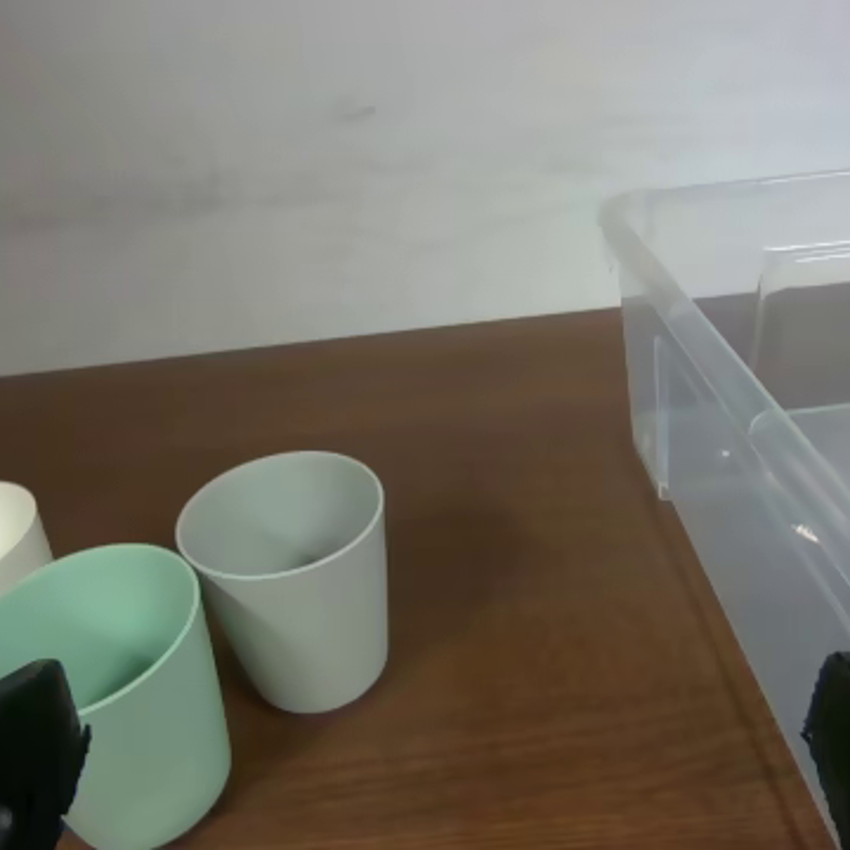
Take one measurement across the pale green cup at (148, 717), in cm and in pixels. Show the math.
True size ≈ 10.0 cm
Endpoints: (27, 578), (216, 796)
Apparent size = √((216 − 27)² + (796 − 578)²) = 289 px
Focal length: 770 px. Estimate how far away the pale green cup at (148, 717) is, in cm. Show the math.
Distance = focal length × true size / apparent size = 770 × 10.0 / 289 = 26.6 cm
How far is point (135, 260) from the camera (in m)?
0.596
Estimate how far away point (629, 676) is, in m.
0.308
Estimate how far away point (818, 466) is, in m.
0.188
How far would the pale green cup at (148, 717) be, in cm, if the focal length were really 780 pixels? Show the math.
Distance = focal length × true size / apparent size = 780 × 10.0 / 289 = 27.0 cm
